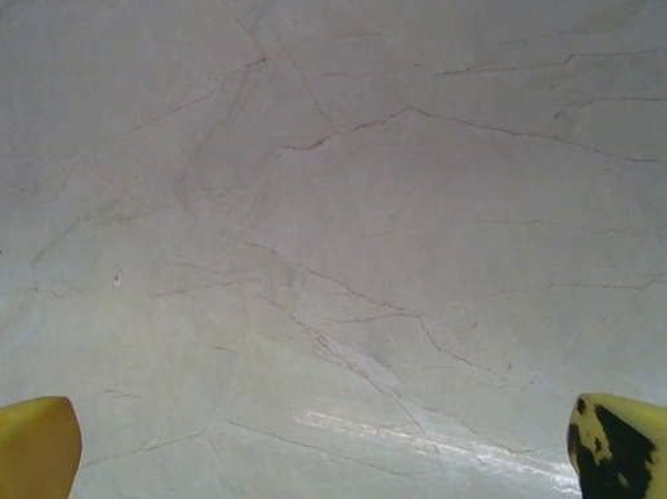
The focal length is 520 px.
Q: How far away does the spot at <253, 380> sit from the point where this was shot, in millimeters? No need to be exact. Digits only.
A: 261
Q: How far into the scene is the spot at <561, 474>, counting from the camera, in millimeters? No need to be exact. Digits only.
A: 192
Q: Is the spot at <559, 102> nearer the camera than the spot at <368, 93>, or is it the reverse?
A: spot at <559, 102>
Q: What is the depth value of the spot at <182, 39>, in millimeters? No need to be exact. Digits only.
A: 275
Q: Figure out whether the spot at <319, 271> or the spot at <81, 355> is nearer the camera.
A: spot at <319, 271>
